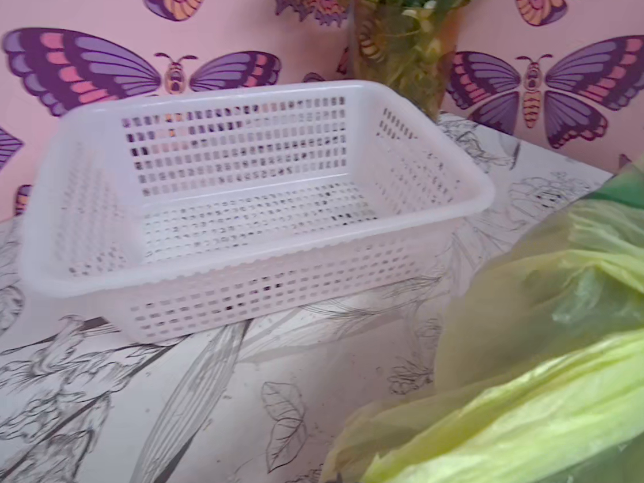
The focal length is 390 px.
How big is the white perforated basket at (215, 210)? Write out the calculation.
Physical span ≈ 34.9 cm
Opposite edges: (23, 230), (492, 190)
Span in pixels = √((492 - 23)² + (230 - 190)²) = 471 px
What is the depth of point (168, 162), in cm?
43.6
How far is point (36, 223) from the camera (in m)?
0.265
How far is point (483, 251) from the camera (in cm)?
44.0
